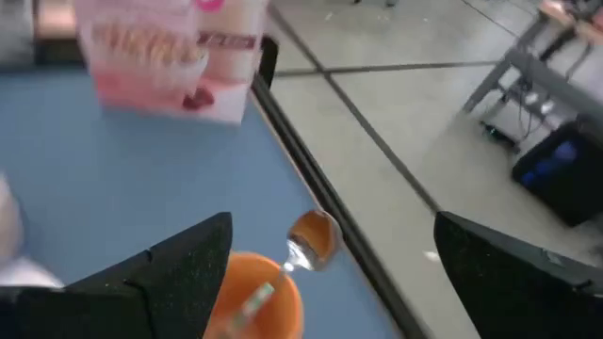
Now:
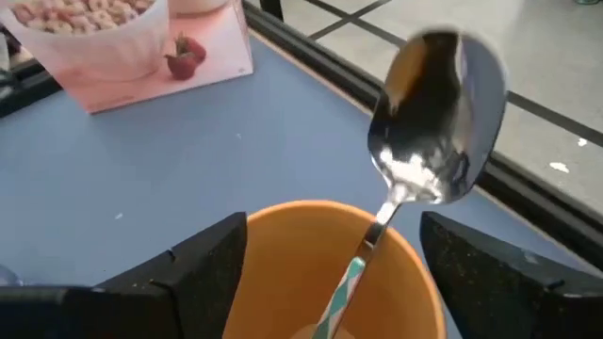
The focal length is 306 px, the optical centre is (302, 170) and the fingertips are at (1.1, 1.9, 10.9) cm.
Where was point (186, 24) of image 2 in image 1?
[210, 81]
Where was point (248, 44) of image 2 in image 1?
[244, 107]
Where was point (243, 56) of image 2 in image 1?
[238, 114]
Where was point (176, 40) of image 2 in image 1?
[198, 88]
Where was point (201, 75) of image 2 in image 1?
[202, 113]
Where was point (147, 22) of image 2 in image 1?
[185, 70]
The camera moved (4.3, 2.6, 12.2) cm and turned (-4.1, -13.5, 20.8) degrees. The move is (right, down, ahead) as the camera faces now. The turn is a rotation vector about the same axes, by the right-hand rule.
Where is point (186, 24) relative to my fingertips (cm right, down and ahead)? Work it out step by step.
In image 1: (210, 81)
Lens distortion: small
Corrected for the turn = (210, 81) rotated by (4.1, 13.5, -20.8) degrees = (254, 87)
Disparity in x = 254 - 186 = 68 px
Pixels from centre = 254 - 302 = -48 px
Depth = (focal length * move right - pixels from centre * move ahead) / disparity = (306 * 4.3 - (-48) * 12.2) / 68 = (1315.8 - (-585.6)) / 68 = 1901.4 / 68 = 28.0 cm
Right of the camera ≈ -10.8 cm
Down from the camera ≈ -13.7 cm
Offset = (right, down, depth) - fingertips = (-10.8, -13.7, 28.0) - (1.1, 1.9, 10.9) = (-11.9, -15.6, 17.1) cm
Between the fingers? no
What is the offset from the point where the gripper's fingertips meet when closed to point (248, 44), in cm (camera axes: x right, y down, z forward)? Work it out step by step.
In image 1: (244, 107)
Lens distortion: small
Corrected for the turn = (244, 107) rotated by (4.1, 13.5, -20.8) degrees = (293, 98)
Disparity in y = 98 - 44 = 54 px
Pixels from centre = 98 - 170 = -72 px
Depth = (focal length * move down - pixels from centre * move ahead) / disparity = (306 * 2.6 - (-72) * 12.2) / 54 = (795.6 - (-878.4)) / 54 = 1674 / 54 = 31.0 cm
Right of the camera ≈ -5.5 cm
Down from the camera ≈ -12.9 cm
Offset = (right, down, depth) - fingertips = (-5.5, -12.9, 31.0) - (1.1, 1.9, 10.9) = (-6.6, -14.8, 20.1) cm
Between the fingers? no
